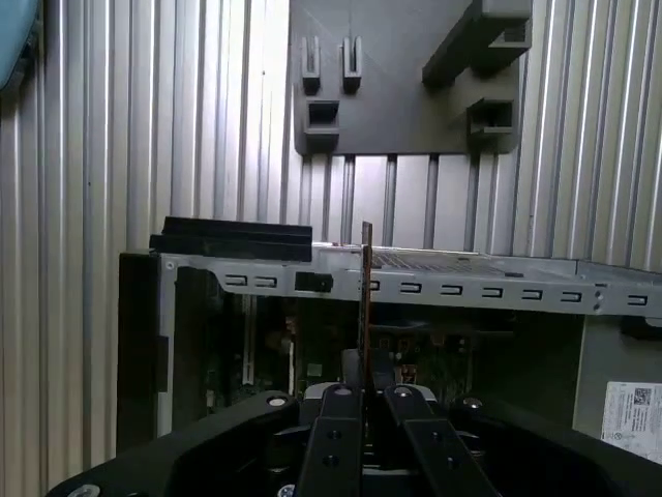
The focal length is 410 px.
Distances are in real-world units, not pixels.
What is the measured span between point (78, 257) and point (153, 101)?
0.16 meters

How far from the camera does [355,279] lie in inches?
8.37

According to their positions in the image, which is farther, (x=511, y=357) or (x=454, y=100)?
(x=454, y=100)

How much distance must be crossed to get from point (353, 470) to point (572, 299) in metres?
0.19

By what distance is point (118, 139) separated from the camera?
14.24 inches

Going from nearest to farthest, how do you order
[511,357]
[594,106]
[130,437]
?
[130,437]
[511,357]
[594,106]

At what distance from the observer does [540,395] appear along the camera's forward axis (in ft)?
0.92

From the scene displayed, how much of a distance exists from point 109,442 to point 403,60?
45.3cm

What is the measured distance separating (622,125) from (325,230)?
29.7cm

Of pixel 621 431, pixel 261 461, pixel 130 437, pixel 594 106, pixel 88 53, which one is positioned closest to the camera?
pixel 261 461

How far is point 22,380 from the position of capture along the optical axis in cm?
38.3

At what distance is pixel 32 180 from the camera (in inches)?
14.26

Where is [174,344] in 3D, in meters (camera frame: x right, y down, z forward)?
(-0.086, 0.050, 0.223)

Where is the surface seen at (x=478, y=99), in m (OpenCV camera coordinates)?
(0.133, -0.139, 0.369)

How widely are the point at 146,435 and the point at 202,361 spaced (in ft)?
0.48

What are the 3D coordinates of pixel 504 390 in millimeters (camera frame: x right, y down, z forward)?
(141, 112, 331)

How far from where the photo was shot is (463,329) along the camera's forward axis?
0.774ft

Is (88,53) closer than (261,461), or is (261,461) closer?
(261,461)

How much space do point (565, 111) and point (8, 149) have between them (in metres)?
0.51

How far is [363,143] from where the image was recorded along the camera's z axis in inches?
14.52

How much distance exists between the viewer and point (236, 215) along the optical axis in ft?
1.22

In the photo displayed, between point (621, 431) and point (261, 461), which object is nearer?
point (261, 461)

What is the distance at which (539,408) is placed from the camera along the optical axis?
0.916 feet
